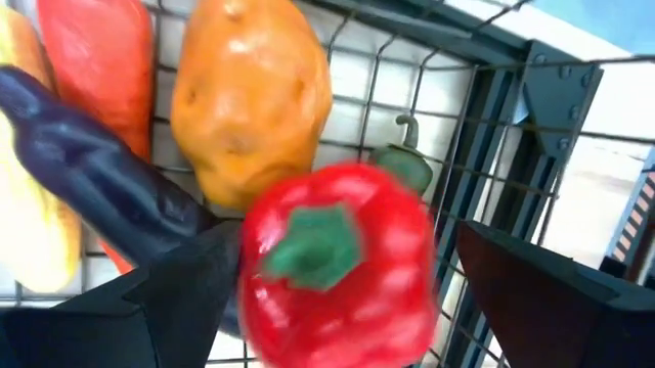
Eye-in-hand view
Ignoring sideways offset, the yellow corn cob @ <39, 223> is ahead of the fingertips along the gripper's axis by 3cm.
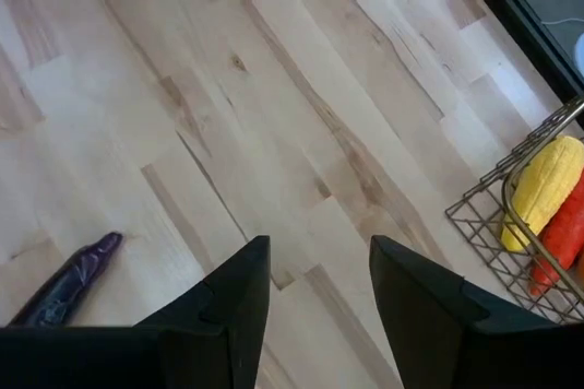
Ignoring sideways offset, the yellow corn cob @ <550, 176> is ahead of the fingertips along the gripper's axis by 21cm.
